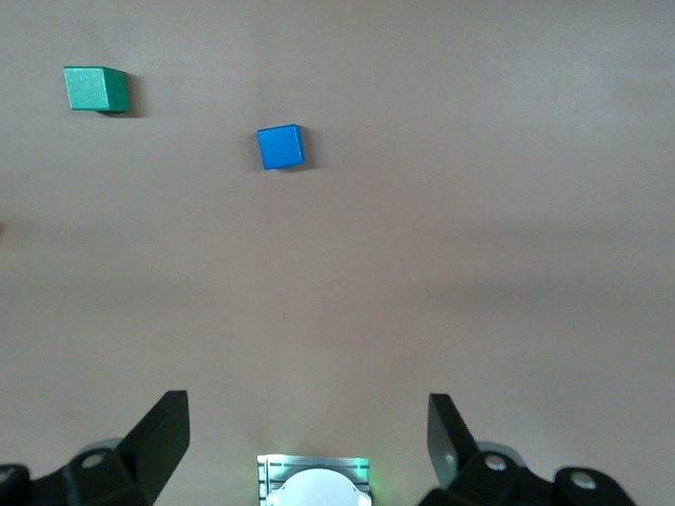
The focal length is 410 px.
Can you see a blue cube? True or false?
True

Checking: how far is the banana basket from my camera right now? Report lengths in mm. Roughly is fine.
No banana basket in view, so I can't say.

